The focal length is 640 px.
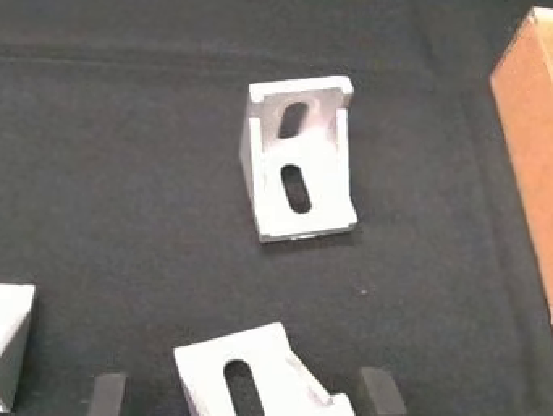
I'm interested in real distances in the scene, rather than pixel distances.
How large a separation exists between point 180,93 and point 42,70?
5.8 cm

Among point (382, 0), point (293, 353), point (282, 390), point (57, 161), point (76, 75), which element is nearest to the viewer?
point (282, 390)

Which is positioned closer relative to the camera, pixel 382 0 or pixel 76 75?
pixel 76 75

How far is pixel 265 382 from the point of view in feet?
0.612

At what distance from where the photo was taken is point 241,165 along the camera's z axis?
24.4cm

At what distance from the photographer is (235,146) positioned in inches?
9.81

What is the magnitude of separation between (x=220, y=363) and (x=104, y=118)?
109 mm

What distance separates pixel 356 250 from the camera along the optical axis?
0.769 ft

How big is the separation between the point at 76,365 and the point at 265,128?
10.2 centimetres

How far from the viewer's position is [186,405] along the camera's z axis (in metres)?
0.196

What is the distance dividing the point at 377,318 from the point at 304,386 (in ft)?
0.161

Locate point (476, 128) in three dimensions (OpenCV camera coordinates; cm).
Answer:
(8.2, -3.3, 27.4)

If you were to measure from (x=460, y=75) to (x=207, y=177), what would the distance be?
0.416 feet

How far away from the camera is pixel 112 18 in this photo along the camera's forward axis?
274mm

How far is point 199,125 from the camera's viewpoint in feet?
0.825

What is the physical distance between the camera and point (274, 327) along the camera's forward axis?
207mm

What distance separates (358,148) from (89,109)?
0.355ft

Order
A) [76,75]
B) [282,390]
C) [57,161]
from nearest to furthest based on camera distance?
[282,390] < [57,161] < [76,75]

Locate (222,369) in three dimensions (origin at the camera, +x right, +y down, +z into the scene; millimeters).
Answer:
(-17, 48, 193)

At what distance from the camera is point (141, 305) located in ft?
0.688

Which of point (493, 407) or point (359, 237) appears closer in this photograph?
point (493, 407)

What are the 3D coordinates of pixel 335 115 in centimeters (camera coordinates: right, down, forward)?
(2.0, -3.3, 22.8)

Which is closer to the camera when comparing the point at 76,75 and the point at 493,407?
the point at 493,407
